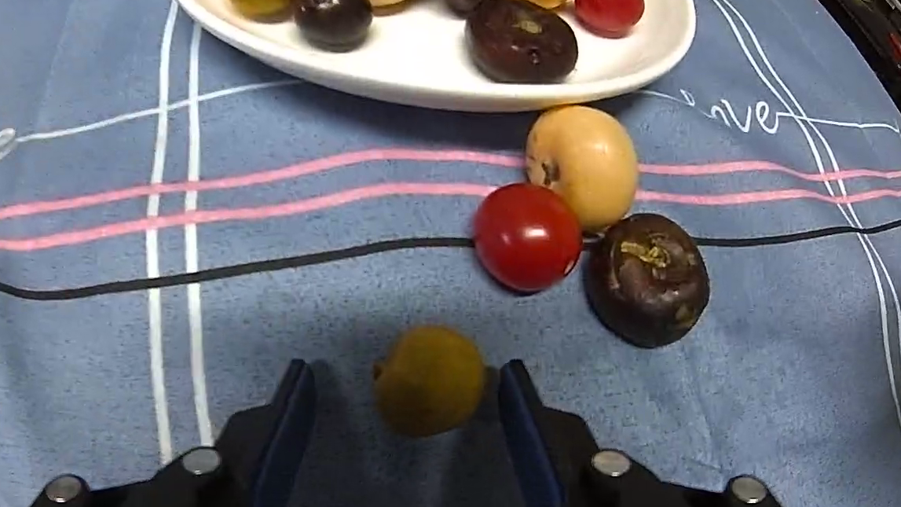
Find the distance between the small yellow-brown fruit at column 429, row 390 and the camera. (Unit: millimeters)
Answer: Looks like 112 mm.
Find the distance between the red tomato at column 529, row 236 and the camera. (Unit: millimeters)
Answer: Looks like 129 mm.
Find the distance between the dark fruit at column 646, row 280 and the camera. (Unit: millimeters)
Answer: Looks like 130 mm.
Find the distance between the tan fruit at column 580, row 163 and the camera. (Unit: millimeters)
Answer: Looks like 134 mm.
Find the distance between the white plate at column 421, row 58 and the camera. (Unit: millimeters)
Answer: Looks like 177 mm.
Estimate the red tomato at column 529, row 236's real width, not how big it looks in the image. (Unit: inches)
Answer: Around 1.2 in across.
